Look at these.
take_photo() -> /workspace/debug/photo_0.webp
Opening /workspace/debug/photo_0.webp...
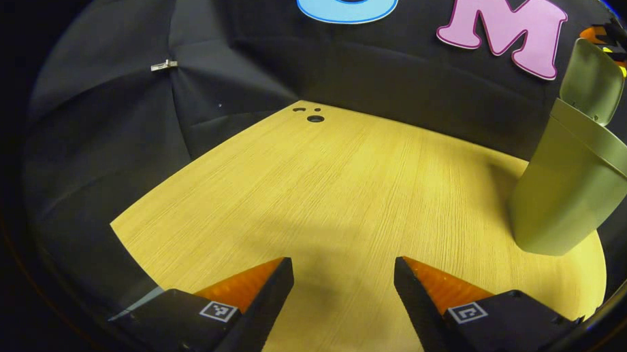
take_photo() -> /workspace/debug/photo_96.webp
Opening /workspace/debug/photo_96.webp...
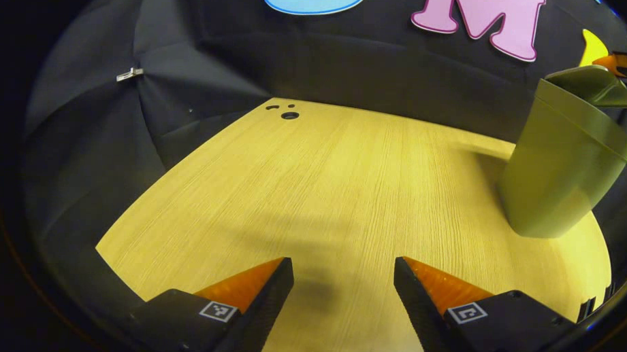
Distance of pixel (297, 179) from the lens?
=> about 0.393 m
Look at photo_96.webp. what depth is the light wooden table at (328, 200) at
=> about 0.351 m
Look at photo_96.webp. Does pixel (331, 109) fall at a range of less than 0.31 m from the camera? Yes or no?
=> no
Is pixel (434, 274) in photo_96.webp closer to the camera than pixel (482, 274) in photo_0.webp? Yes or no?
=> yes
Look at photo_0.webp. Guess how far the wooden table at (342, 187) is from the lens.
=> about 0.402 m
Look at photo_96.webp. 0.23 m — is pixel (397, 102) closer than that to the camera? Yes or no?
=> no
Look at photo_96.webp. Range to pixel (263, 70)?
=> about 0.588 m
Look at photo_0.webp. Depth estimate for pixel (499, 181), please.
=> about 0.408 m
